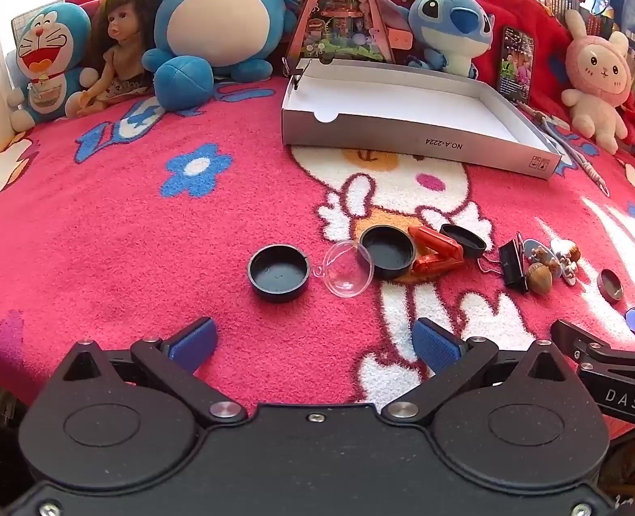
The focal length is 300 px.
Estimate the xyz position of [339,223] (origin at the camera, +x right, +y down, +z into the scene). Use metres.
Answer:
(0.014, -0.023, 0.196)

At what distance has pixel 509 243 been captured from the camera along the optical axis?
0.179m

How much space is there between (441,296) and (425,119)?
244 millimetres

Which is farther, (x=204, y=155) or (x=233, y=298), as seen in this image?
(x=204, y=155)

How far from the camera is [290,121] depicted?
23.5 cm

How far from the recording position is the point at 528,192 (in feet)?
0.783

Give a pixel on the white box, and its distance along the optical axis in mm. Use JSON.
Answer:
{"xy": [419, 133], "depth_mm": 236}

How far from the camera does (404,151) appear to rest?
253 mm

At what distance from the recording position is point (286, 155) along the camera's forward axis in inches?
9.78

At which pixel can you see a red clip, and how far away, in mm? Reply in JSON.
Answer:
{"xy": [435, 255], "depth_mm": 167}

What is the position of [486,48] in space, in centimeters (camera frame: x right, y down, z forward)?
(27.9, -33.9, 34.8)

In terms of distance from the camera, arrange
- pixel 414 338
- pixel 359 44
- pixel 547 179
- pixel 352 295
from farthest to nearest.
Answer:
pixel 359 44
pixel 547 179
pixel 352 295
pixel 414 338

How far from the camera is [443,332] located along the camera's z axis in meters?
0.114

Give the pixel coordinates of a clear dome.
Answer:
(348, 267)

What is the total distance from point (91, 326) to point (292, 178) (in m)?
0.177

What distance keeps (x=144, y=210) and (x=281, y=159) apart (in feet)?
0.393

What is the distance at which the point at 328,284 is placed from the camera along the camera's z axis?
0.533 feet

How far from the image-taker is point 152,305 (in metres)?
0.151

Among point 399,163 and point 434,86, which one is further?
point 434,86

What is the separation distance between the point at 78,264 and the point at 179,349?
138 mm
